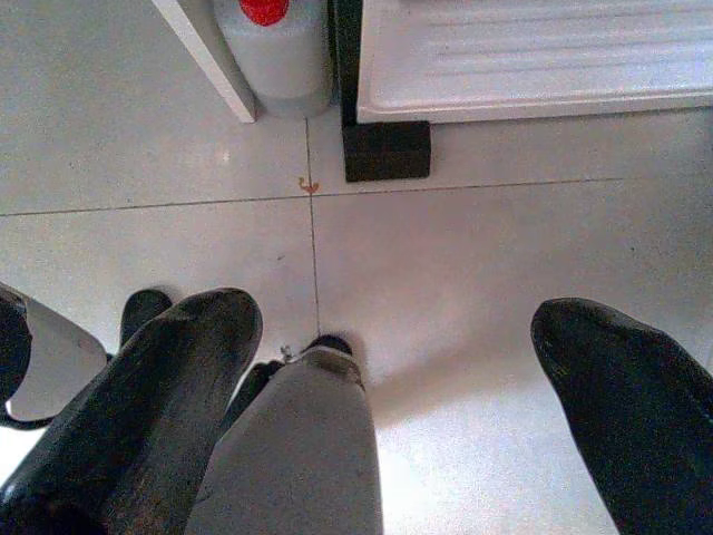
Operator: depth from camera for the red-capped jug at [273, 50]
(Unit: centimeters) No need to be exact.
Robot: Approx. 45 cm
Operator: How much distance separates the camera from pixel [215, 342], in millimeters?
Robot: Approx. 81 mm
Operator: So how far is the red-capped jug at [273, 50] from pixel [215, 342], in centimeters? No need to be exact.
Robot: Approx. 44 cm
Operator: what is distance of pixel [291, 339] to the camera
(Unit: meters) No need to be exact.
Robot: Approx. 0.61 m
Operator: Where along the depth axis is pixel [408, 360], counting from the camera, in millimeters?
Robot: Approx. 616 mm
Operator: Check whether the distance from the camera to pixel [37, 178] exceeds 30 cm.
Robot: Yes
